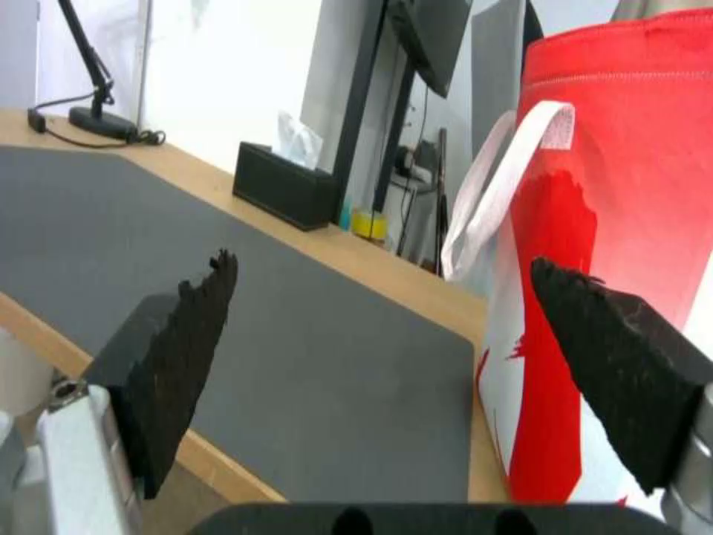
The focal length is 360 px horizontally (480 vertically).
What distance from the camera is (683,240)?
211 millimetres

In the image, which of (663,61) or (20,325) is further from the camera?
(20,325)

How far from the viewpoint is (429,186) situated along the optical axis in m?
2.504

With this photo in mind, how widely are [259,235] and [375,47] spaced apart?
1.882ft

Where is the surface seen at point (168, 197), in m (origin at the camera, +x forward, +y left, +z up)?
(0.694, 0.372, 0.099)

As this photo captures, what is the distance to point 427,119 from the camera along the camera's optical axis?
286.0cm

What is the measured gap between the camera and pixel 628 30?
220mm

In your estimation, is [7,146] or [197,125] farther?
[197,125]

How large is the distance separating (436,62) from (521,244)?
113.8cm

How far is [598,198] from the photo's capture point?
0.241 meters

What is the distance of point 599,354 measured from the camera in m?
0.098

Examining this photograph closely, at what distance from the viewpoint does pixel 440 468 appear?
1.193 feet

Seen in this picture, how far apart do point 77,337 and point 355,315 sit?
1.118 feet

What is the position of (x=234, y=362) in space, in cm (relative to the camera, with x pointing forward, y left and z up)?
(38.5, 13.5, -7.8)

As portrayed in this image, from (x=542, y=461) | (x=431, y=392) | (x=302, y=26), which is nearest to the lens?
(x=542, y=461)

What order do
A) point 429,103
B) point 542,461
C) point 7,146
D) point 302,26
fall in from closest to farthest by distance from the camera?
point 542,461
point 7,146
point 302,26
point 429,103

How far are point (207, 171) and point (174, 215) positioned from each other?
0.362m

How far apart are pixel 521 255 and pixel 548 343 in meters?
0.057

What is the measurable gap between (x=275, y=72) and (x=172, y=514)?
0.993 metres

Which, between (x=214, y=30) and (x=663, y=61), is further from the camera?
(x=214, y=30)

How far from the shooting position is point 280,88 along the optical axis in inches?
36.94

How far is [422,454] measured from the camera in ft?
1.218

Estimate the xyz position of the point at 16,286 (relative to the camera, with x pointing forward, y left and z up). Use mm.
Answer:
(356, 345, -16)
